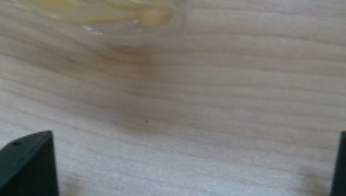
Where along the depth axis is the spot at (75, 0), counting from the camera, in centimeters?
13.4 cm
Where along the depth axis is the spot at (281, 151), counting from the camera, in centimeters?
11.1 cm
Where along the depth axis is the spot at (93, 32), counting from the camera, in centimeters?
13.7 cm
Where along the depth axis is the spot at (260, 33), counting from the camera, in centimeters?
13.8 cm
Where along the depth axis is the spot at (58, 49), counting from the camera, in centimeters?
13.2 cm
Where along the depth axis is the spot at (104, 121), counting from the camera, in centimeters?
11.5 cm
